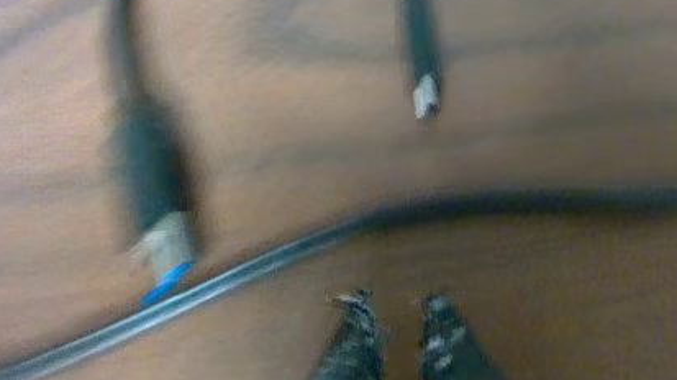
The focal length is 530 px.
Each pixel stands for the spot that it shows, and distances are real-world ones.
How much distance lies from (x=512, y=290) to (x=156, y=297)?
7.9cm

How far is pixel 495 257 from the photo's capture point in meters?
0.111

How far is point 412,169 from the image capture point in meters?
0.120

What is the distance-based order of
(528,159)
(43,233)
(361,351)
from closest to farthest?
(361,351)
(528,159)
(43,233)

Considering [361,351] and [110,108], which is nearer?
[361,351]

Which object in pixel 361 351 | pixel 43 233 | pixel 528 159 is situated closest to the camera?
pixel 361 351

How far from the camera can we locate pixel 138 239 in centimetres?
13.1

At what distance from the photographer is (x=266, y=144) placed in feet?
0.428

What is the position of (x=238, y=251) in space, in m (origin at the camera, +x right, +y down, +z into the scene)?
(-0.022, 0.014, 0.124)

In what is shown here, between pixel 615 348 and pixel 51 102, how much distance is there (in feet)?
0.490

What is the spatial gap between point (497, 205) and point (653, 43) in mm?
53

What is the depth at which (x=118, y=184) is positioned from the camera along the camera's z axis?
0.447 feet

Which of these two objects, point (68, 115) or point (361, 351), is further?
point (68, 115)

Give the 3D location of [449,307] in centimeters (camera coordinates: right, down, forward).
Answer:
(2.3, 2.4, 11.0)

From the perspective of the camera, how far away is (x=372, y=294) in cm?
11.5

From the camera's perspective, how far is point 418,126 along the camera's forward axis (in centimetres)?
12.2

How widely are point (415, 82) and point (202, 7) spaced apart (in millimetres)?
64

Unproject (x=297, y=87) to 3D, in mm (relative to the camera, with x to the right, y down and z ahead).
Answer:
(-10, -26, 133)

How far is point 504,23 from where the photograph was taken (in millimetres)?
124

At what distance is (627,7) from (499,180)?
53 millimetres

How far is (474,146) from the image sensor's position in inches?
4.65

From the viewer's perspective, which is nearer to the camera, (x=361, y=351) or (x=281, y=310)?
(x=361, y=351)
